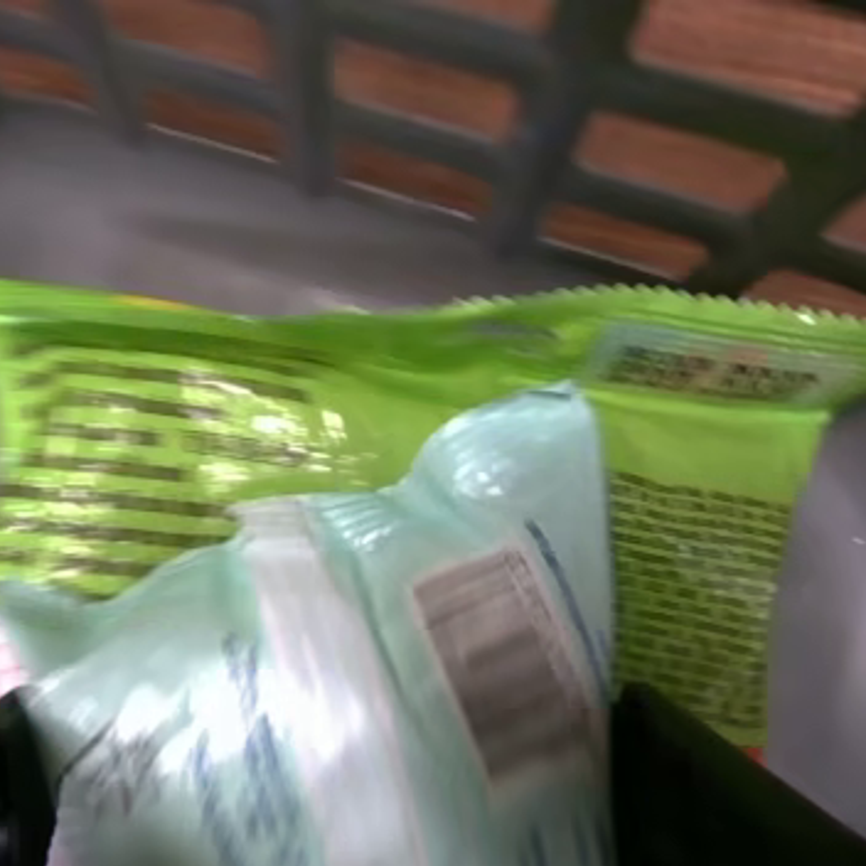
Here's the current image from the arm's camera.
From the fingertips, the distance to the green packet at (173, 414) comes to 2 in.
